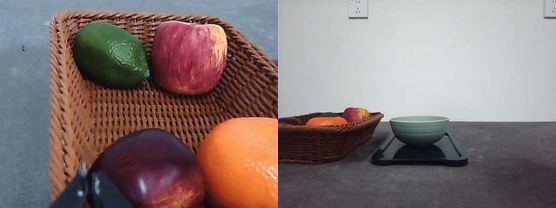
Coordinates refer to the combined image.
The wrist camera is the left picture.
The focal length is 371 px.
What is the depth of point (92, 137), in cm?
30.6
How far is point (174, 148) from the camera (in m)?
0.216
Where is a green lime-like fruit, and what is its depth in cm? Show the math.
Pixel: (110, 55)
Endpoints: (73, 39), (149, 74)
Size in the image = sqrt((149 - 73)**2 + (74 - 39)**2) = 84 px
True size ~ 8.3 cm
Distance = focal length * true size / size in the image = 371 * 8.3 / 84 = 36.7 cm
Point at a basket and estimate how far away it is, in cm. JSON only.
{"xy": [66, 111], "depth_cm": 24.5}
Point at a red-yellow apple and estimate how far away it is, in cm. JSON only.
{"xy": [189, 57], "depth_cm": 33.5}
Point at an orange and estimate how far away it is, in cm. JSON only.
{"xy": [264, 170], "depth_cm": 21.0}
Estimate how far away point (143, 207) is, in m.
0.195
